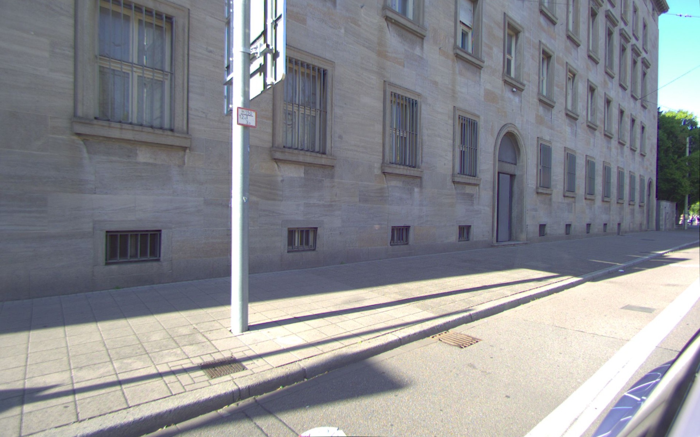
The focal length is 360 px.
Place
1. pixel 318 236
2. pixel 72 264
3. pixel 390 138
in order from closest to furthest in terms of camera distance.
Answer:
pixel 72 264
pixel 318 236
pixel 390 138

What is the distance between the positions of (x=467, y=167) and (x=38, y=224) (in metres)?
12.0

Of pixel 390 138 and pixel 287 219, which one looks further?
pixel 390 138

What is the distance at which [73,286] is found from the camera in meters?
5.46

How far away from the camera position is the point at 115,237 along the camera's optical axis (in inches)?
235

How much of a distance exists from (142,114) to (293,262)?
3992 mm

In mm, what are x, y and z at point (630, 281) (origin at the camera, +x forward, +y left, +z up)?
(8375, -6601, -1501)

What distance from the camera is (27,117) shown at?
513 cm

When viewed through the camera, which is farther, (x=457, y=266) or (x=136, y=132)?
(x=457, y=266)

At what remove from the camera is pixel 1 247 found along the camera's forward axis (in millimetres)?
4975

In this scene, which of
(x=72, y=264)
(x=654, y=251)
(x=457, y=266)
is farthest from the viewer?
(x=654, y=251)

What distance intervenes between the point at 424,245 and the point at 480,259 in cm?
163

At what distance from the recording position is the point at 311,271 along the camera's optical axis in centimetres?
765

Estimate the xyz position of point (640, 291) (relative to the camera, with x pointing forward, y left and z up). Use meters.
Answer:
(7.24, -5.91, -1.50)

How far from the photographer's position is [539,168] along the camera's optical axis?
16.3m

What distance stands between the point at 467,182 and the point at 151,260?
32.9 feet

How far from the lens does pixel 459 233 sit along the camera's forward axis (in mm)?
12480

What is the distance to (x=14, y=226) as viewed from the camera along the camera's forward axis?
5.06m

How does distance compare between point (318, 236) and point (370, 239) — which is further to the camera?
point (370, 239)

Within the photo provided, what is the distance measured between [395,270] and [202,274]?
4.06 m

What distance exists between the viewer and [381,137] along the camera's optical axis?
9759 millimetres

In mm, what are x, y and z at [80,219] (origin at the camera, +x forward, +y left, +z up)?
(5539, 4055, -73)

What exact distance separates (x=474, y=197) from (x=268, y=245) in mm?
8115
